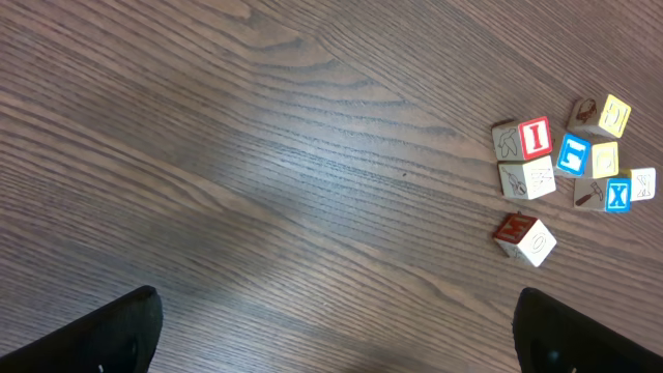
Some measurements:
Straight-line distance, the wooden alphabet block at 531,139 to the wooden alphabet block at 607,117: 8 centimeters.
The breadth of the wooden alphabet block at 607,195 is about 3 centimeters.
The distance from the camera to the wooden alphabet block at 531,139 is 27 centimeters.
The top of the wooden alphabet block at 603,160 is 3 centimeters above the work surface.
